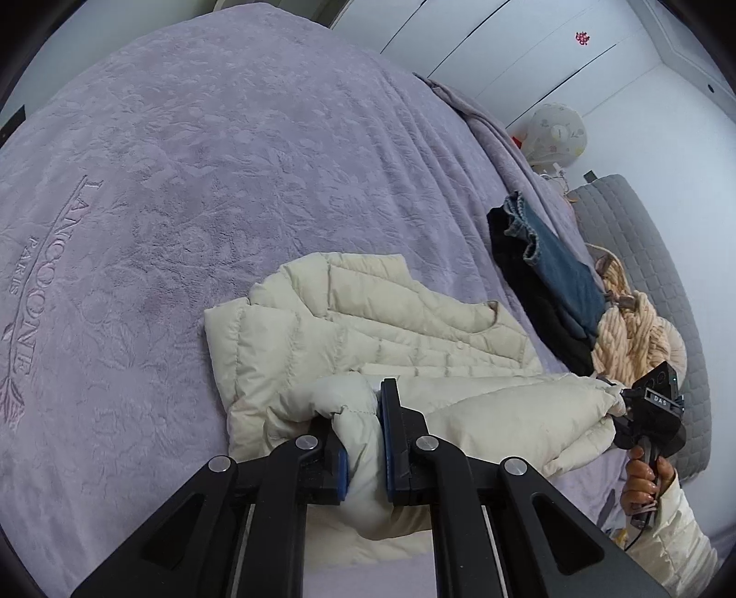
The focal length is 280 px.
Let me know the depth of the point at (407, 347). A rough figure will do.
250 millimetres
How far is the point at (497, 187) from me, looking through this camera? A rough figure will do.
709 millimetres
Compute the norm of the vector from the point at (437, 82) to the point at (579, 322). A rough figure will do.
1007 millimetres
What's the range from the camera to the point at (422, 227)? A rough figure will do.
378 millimetres
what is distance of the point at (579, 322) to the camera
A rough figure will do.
520 millimetres
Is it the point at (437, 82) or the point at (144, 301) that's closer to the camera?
the point at (144, 301)
